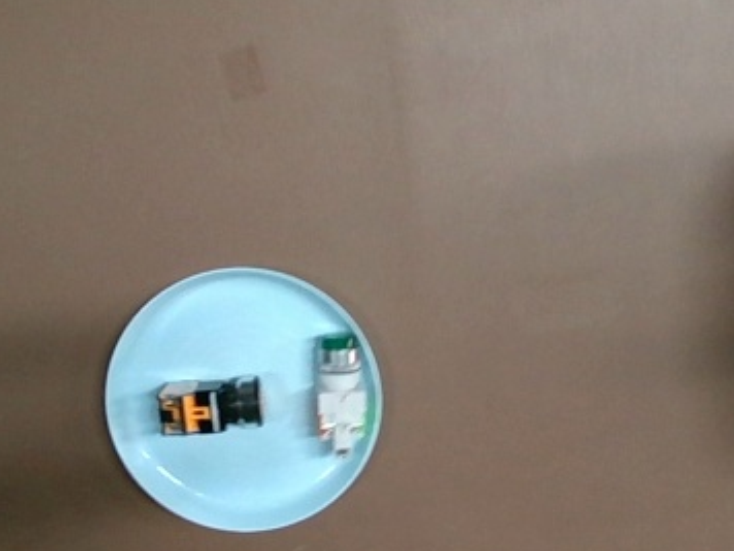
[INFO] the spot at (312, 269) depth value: 537 millimeters
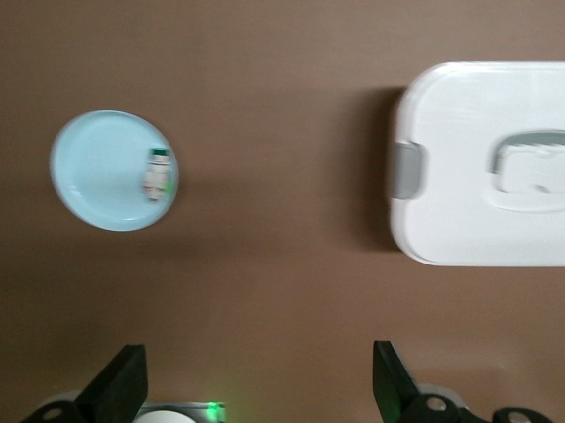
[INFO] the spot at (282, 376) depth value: 692 millimeters
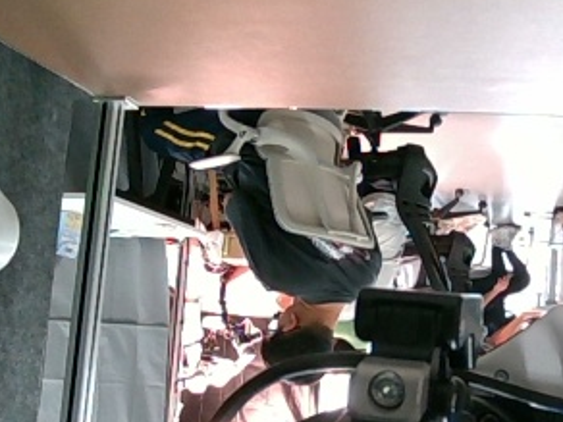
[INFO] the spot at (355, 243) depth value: 2199 millimeters
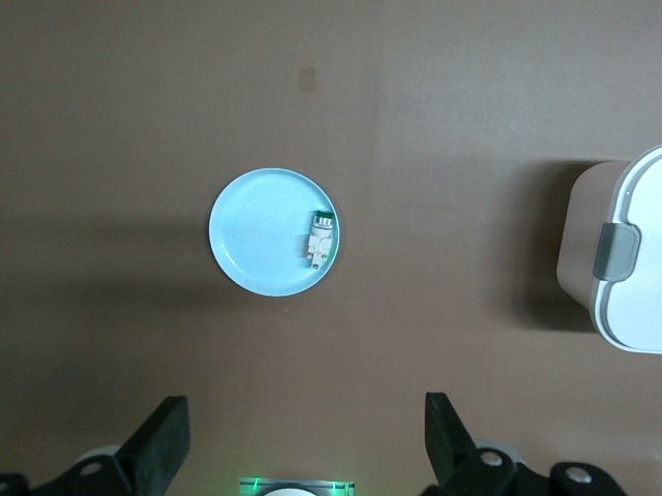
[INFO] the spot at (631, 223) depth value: 428 millimeters
